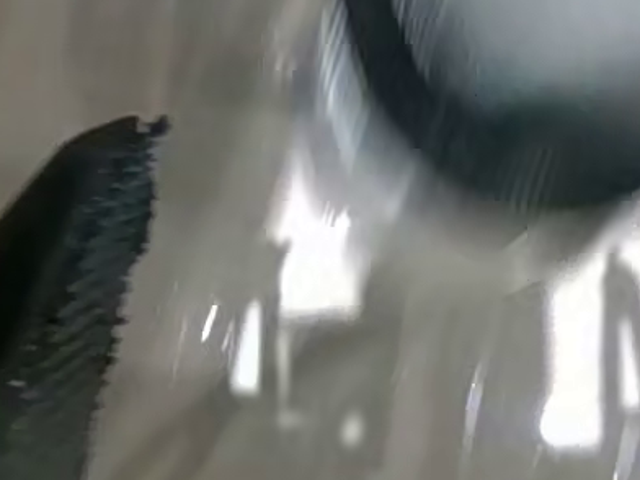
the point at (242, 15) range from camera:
10.4 inches
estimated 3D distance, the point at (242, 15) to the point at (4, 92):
2.4 inches
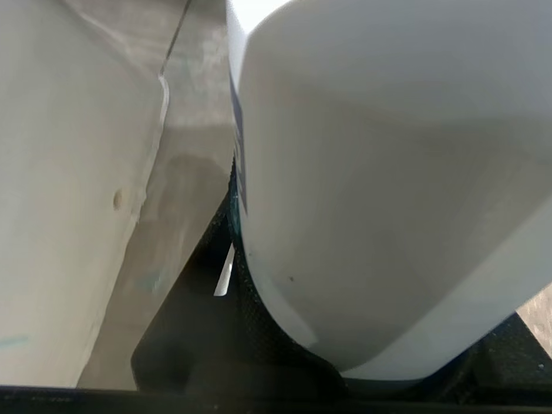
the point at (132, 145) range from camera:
12.0 inches
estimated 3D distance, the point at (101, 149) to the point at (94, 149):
0.3 inches
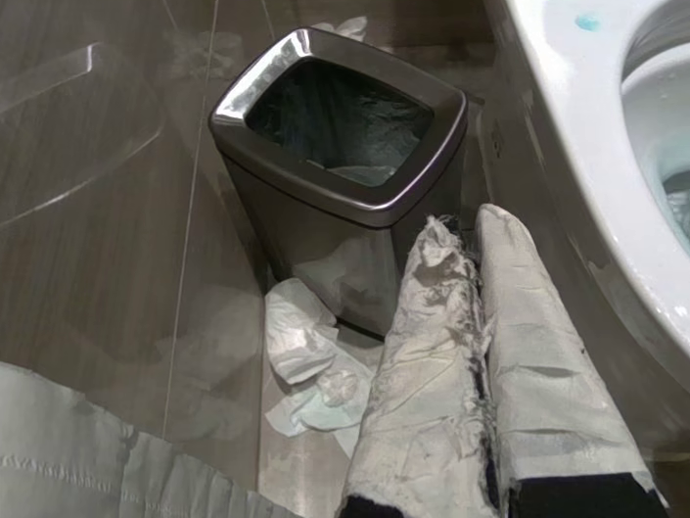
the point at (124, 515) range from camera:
9.0 inches
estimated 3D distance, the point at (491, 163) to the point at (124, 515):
31.8 inches
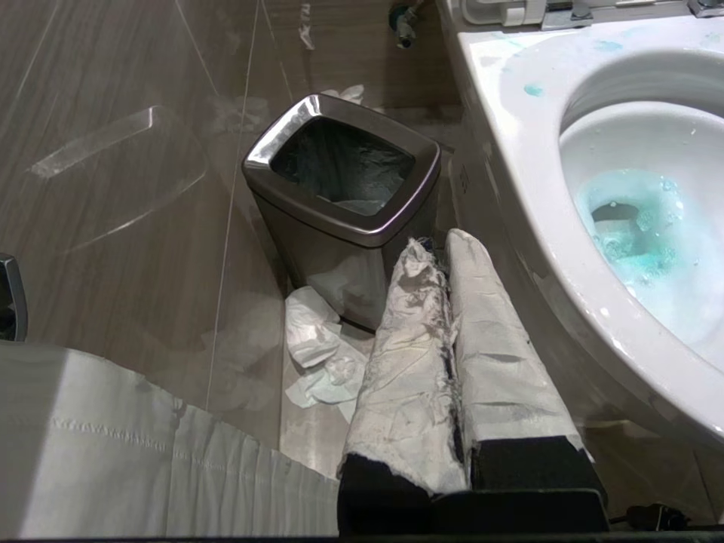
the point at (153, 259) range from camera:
17.6 inches
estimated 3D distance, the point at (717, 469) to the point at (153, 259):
32.2 inches
